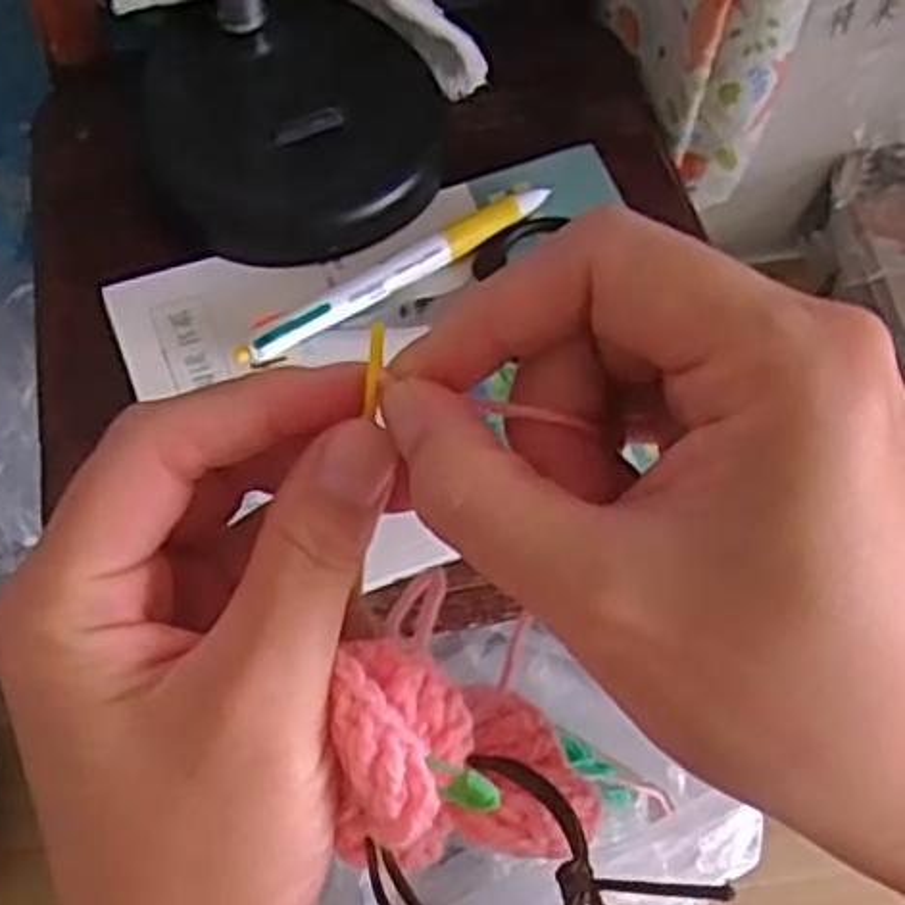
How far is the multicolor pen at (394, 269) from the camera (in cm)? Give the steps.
Edges: (239, 361), (550, 190)
Physical size across the line of sight: about 13.7 cm
Size in pixels = sqrt((550 - 239)^2 + (361 - 190)^2) = 355 px
Focal length: about 1090 px
Depth = focal length * physical size / size in pixels = 1090 * 13.7 / 355 = 42.1 cm
